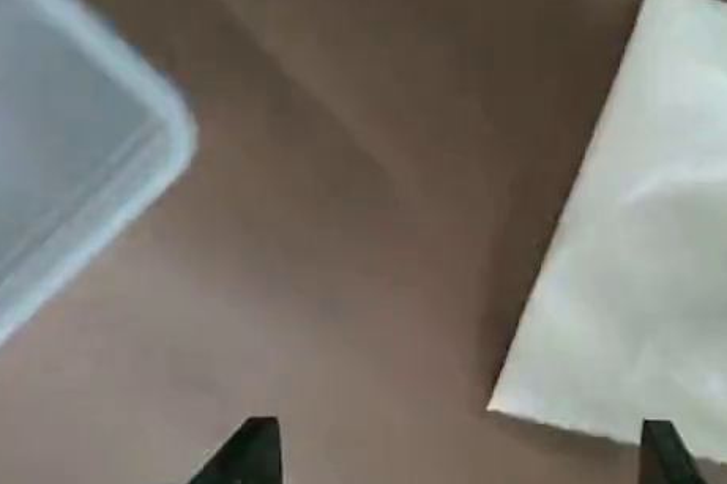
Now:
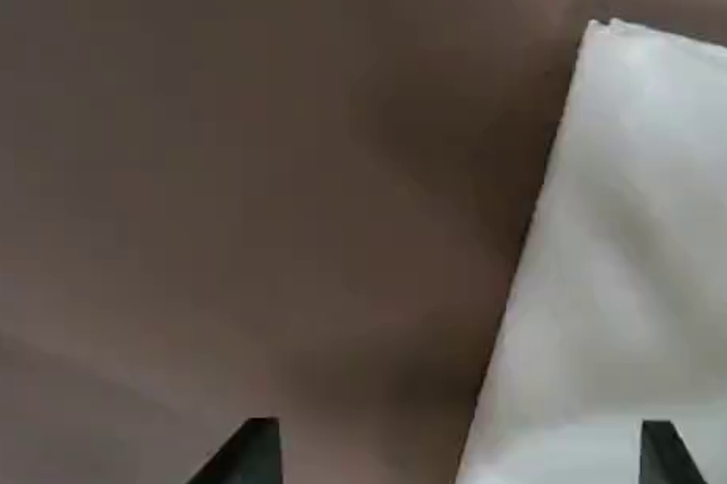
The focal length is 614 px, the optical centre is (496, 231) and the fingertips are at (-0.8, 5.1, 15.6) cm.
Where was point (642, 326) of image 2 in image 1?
[684, 164]
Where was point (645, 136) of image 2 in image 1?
[687, 54]
